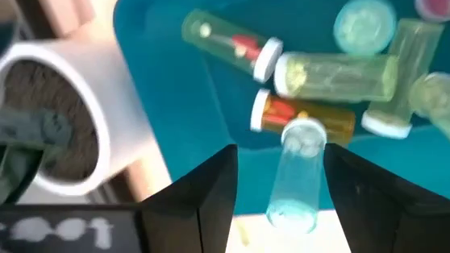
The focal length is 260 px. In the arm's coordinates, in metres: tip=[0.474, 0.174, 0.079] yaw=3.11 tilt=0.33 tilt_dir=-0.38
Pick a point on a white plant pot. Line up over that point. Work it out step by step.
White plant pot: pixel (65, 108)
Going straight down, the gripper lands at: (303, 124)
Offset right in the picture ≈ -0.132 m
Offset up in the picture ≈ 0.011 m
Picture right, in the arm's axes = (cos(yaw), sin(yaw)) = (cos(3.11), sin(3.11)) = (-1.000, 0.032)
Picture up, in the arm's axes = (-sin(yaw), cos(yaw)) = (-0.032, -1.000)
Move = offset right × picture right + offset up × picture up = -0.132 × (-1.000, 0.032) + 0.011 × (-0.032, -1.000) = (0.132, -0.015) m
New position = tip + move = (0.474, 0.174) + (0.132, -0.015) = (0.606, 0.159) m
Length of the move = √(0.132² + (-0.015)²) = 0.133 m
Lined up to begin with (within 0.02 m)? 0.133 ≥ 0.02, so no
